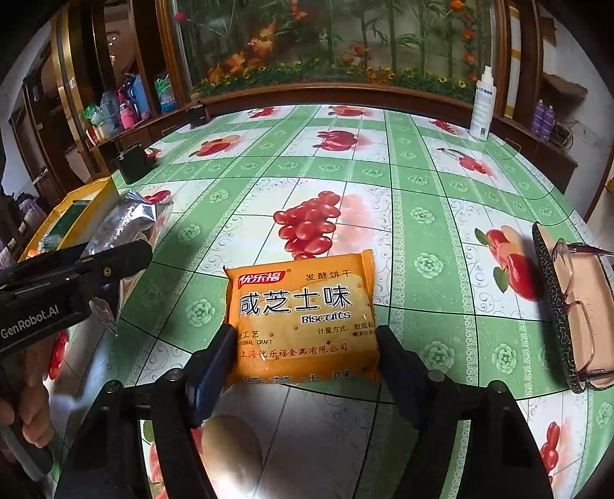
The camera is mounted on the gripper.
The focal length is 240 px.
How far back from the lens is point (215, 95)? Round it. Tell me briefly.

Somewhere near 102 centimeters.

Ranking point (152, 196) and point (143, 304) by distance from the camera, which comes out farther? Tell me briefly.

Point (152, 196) is further.

How far is point (215, 95) located from point (330, 130)? Round it. Tell me briefly.

~115 centimeters

